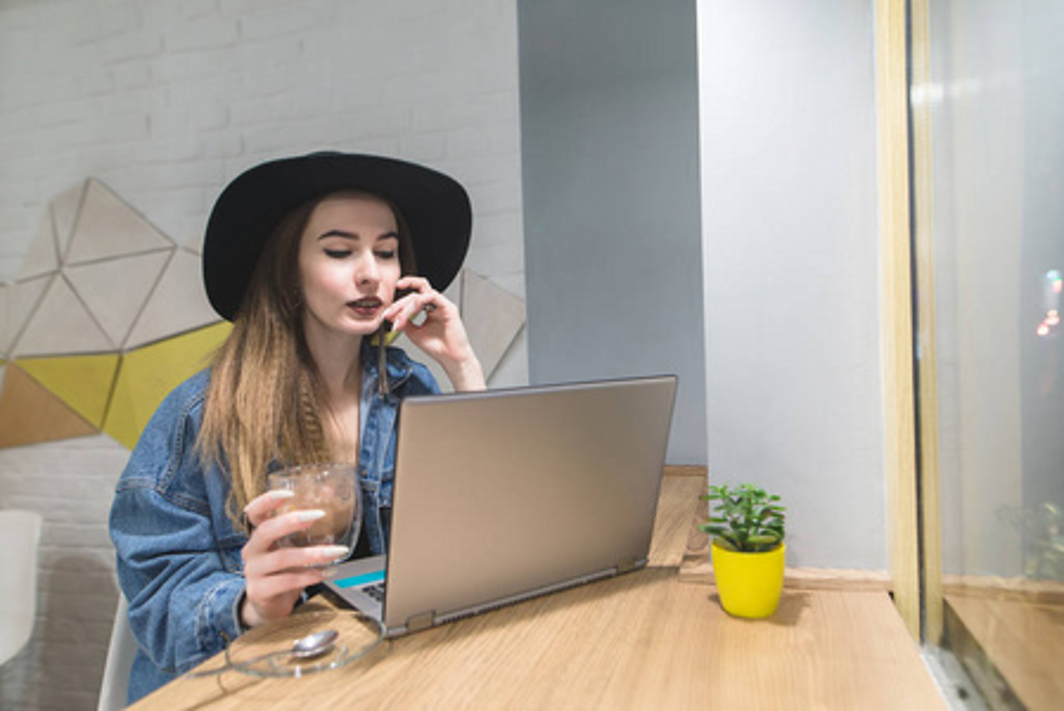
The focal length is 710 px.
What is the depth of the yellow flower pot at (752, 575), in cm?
86.1
